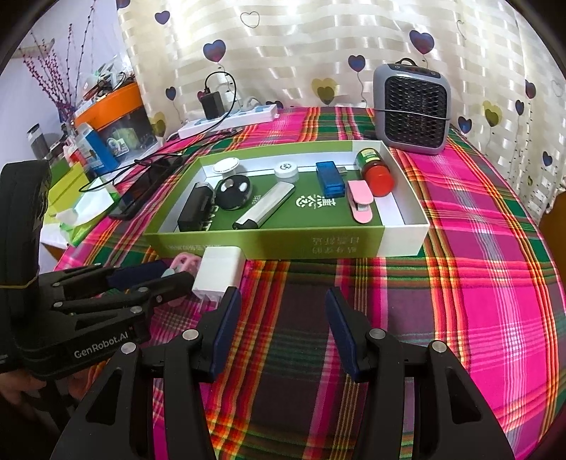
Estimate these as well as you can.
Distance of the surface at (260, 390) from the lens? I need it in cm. Around 11.0 centimeters
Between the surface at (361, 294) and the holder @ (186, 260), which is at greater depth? The holder @ (186, 260)
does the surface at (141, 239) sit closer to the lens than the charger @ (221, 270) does No
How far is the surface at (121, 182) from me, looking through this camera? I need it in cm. Around 37.7 centimeters
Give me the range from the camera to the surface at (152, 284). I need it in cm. Around 12.6 centimeters
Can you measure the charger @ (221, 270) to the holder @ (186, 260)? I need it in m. Around 0.036 meters
